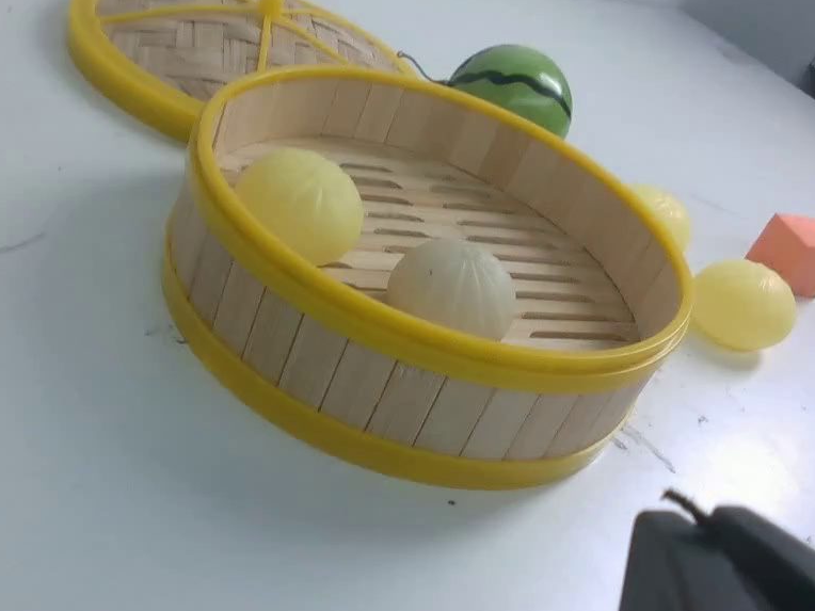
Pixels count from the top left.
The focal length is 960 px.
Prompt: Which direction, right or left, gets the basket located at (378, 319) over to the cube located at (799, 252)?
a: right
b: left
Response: a

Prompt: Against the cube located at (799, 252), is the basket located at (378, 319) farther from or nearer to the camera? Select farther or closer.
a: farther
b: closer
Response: b

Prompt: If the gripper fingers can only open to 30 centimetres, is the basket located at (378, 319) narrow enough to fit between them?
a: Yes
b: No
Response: a

